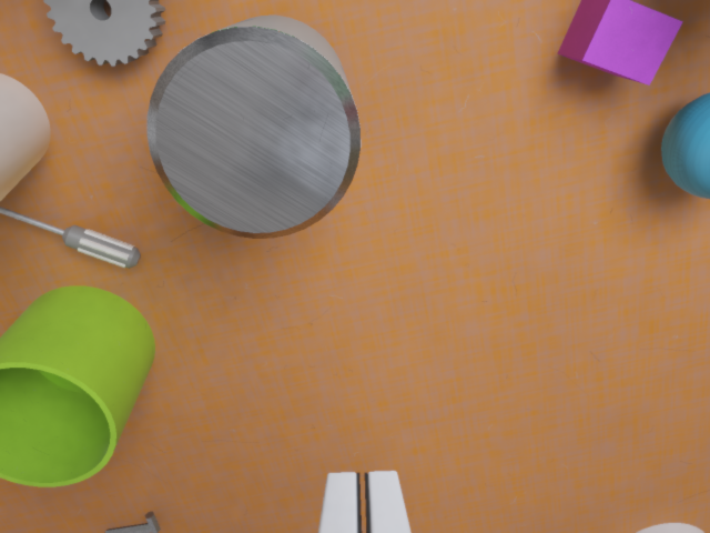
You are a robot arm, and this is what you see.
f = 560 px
I'd like the distance from the camera to the spot at pixel (634, 22). (Unit: centimetres) Number only.
Answer: 25.7
distance from camera to the can seen at (255, 128) in centimetres? Number only.
Answer: 19.0
What's the range from the camera to the spot at pixel (372, 294) in centimetres? Number only.
Answer: 34.7
Camera-to-block seen at (619, 38) range in centimetres? Number only.
Answer: 26.0
